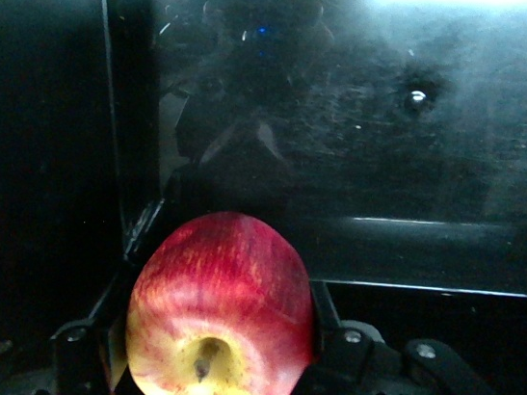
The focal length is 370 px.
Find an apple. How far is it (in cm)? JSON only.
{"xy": [220, 313], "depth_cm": 11.4}
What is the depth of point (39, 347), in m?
0.12
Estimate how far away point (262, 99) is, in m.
0.18
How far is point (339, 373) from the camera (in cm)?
9.0
